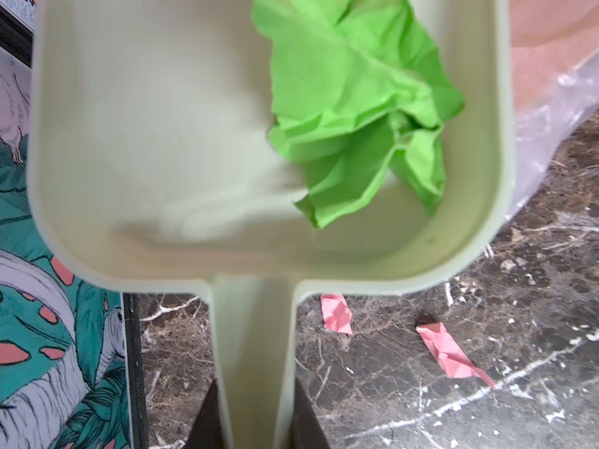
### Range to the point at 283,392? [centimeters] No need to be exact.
7 centimeters

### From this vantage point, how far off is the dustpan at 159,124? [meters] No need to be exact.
0.09 meters

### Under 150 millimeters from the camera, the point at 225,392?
yes

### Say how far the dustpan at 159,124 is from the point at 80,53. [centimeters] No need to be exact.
3 centimeters

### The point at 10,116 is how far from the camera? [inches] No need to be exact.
14 inches

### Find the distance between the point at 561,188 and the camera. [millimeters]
414 millimeters

